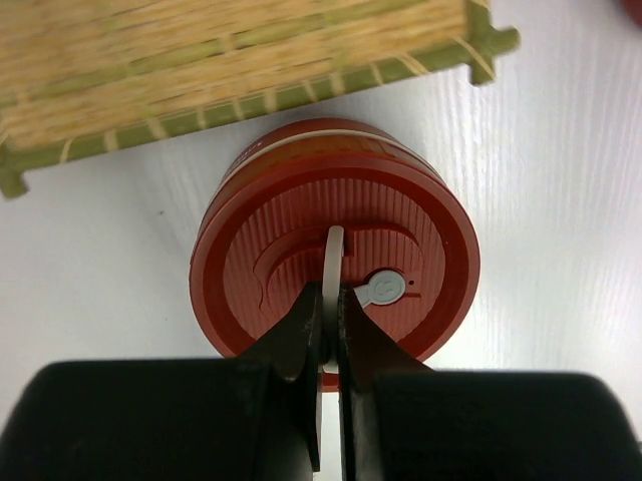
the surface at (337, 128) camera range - 155 millimeters.
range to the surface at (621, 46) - 182 millimeters.
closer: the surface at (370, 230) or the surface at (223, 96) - The surface at (370, 230).
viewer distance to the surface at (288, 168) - 130 millimeters.
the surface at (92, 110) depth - 161 millimeters.
